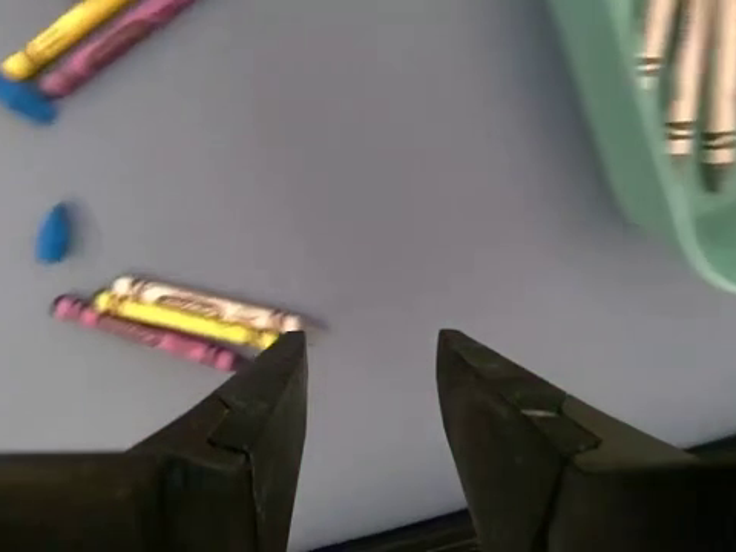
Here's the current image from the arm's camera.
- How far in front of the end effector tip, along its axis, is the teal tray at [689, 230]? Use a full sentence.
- For the fingertips to be even with the teal tray at [689, 230], the arm must advance 0.044 metres.
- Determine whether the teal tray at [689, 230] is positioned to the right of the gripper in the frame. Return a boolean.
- True
